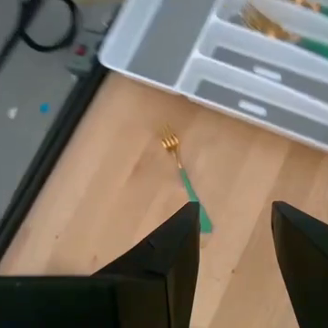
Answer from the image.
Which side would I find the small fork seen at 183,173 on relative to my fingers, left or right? left
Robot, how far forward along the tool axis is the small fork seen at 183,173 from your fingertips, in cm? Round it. 29
